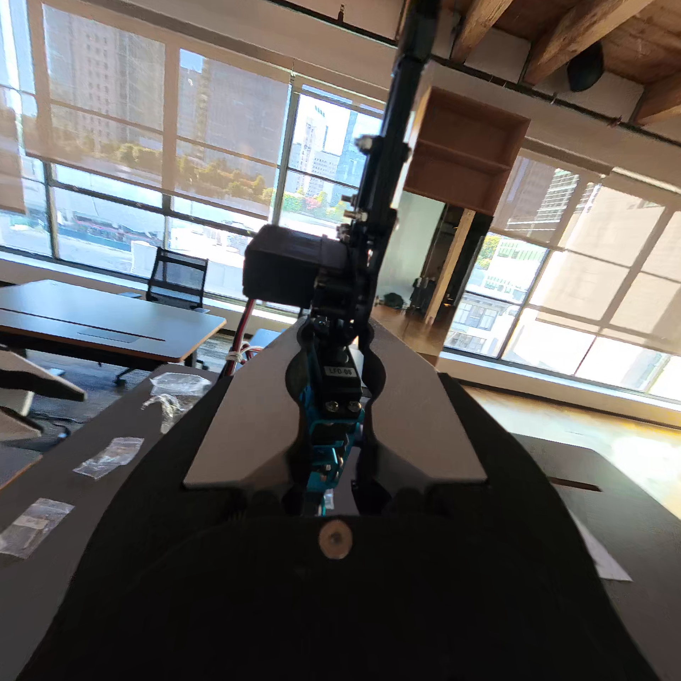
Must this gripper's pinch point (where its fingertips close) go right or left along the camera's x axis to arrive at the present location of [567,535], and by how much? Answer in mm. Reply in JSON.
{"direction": "right", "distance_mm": 45}

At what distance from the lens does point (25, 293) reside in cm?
172.0

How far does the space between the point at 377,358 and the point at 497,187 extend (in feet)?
11.27

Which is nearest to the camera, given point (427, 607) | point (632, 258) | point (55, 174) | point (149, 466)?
point (427, 607)

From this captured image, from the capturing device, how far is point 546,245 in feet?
11.38

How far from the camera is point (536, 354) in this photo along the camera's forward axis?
160.53 inches

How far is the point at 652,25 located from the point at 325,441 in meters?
3.95

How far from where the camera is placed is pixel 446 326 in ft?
10.40

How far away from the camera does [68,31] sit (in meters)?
2.63

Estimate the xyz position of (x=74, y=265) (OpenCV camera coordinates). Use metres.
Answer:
(-3.154, -0.886, 3.390)

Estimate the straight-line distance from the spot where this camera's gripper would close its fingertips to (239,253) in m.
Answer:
3.68

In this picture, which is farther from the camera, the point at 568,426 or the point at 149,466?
the point at 568,426

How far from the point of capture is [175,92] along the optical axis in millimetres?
2835

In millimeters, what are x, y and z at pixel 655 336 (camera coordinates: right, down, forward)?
(4352, -56, 3946)

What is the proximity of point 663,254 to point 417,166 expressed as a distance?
11.168 ft

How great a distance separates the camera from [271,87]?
2.84m

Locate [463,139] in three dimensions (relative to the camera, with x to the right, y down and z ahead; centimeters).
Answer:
(120.2, -196.2, 279.5)

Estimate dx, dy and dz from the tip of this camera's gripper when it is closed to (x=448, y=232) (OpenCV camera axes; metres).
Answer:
(1.079, -1.060, 2.696)

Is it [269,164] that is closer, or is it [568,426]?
[269,164]

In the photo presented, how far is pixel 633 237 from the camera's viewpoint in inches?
137.33

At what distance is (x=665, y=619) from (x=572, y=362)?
4.71 metres

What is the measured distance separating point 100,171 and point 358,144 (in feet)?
14.08

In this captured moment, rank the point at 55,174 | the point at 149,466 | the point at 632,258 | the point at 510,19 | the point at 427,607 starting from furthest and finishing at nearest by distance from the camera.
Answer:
the point at 632,258, the point at 55,174, the point at 510,19, the point at 149,466, the point at 427,607

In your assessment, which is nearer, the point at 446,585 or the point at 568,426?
the point at 446,585

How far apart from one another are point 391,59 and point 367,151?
11.679 feet

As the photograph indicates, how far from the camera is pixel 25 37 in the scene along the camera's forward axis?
261.9 cm

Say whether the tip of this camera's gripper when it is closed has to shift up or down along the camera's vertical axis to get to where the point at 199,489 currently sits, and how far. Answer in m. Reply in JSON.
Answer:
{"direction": "down", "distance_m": 0.046}
